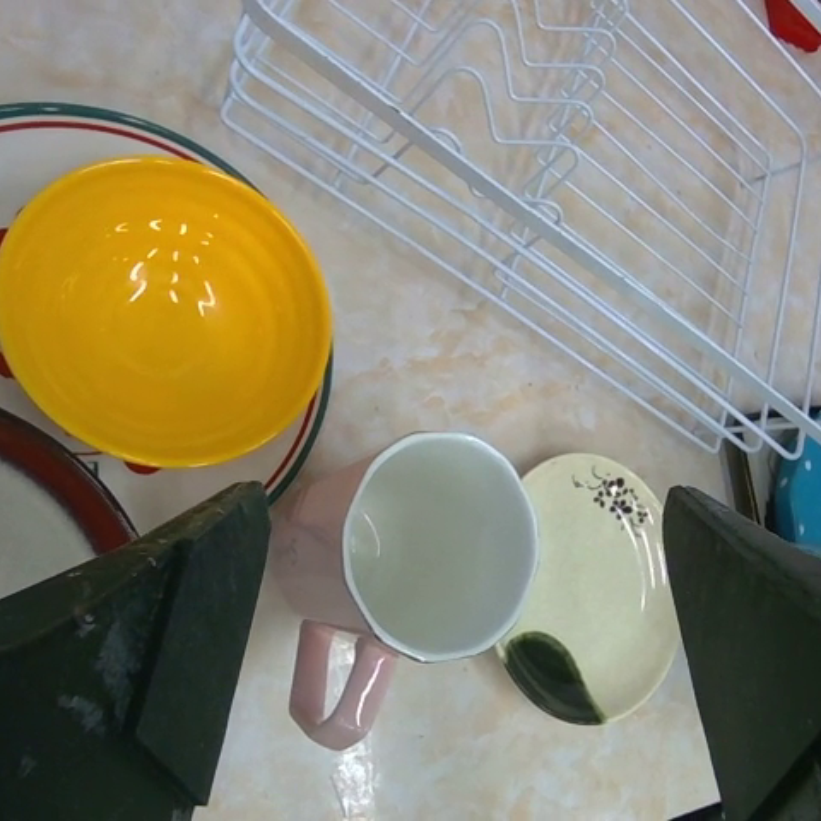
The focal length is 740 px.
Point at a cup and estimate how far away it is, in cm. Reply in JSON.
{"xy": [404, 537], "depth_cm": 34.4}
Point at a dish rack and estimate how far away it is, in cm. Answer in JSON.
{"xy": [596, 146], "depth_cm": 52.4}
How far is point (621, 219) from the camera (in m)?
0.522
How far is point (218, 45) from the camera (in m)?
0.380
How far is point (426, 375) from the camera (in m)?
0.410
